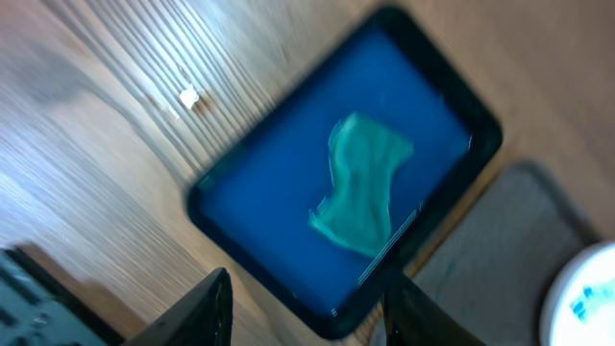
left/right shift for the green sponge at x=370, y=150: right by 58 mm
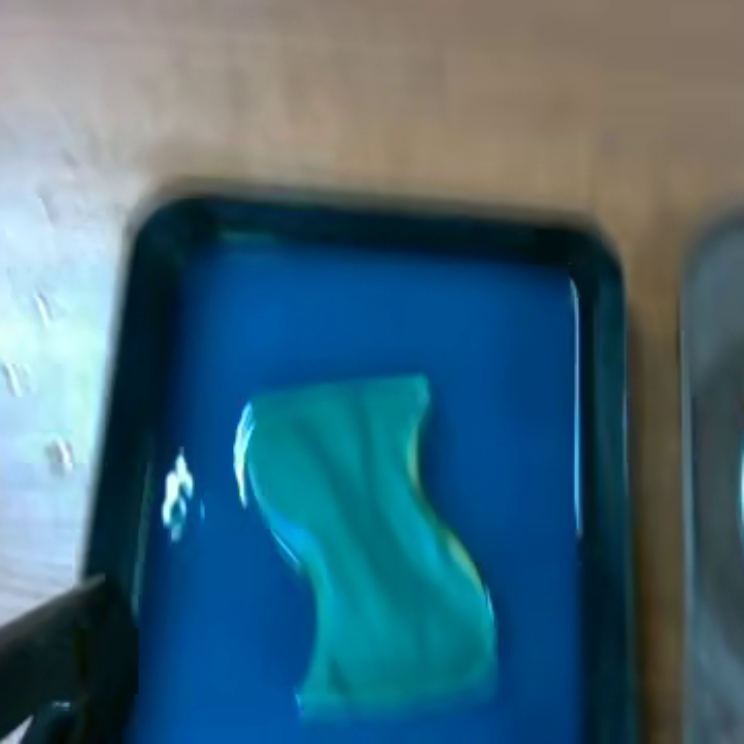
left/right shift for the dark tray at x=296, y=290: left by 73 mm
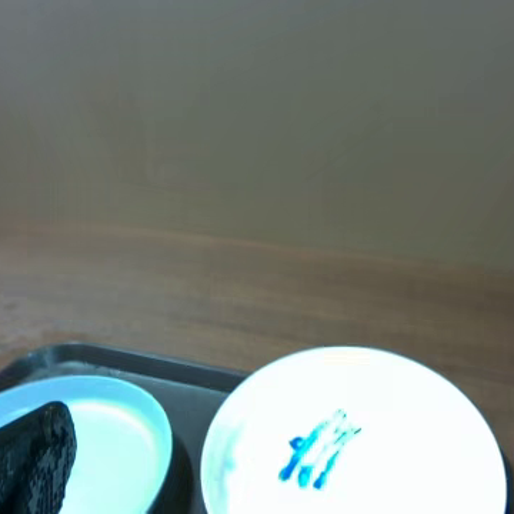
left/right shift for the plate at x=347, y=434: right by 34 mm
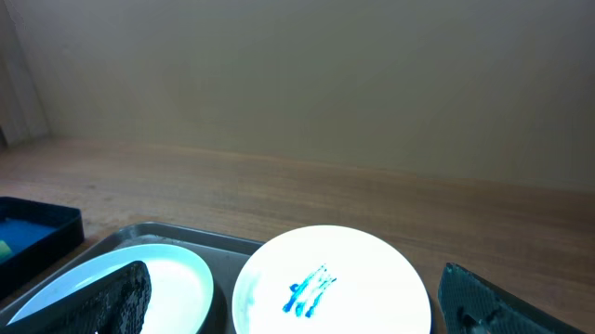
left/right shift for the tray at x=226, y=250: left by 90 mm
